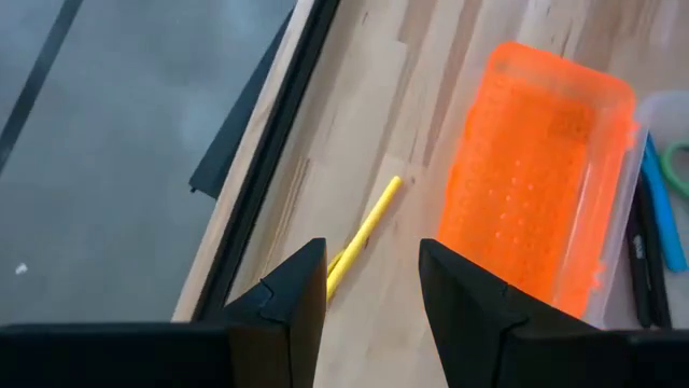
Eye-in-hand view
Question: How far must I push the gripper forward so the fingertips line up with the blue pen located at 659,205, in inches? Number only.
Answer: 7.4

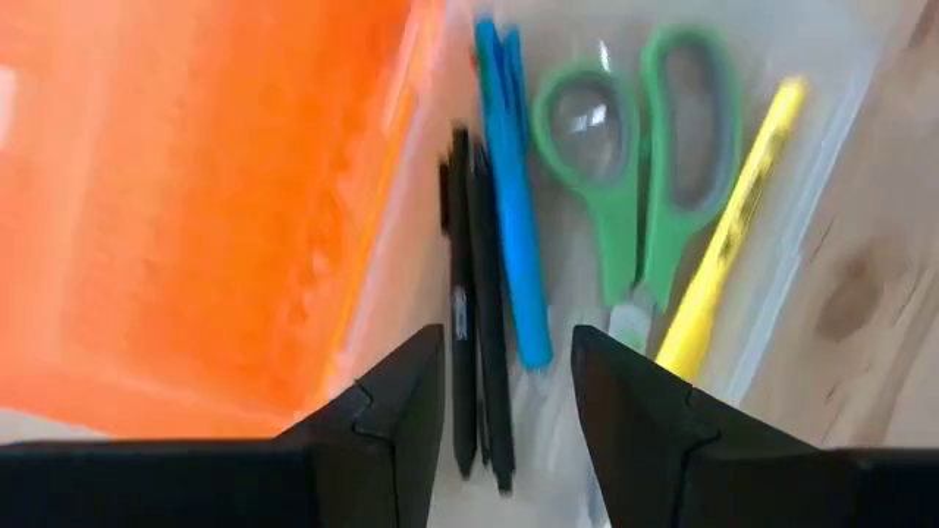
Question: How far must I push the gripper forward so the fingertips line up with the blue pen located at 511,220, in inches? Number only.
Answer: 3.2

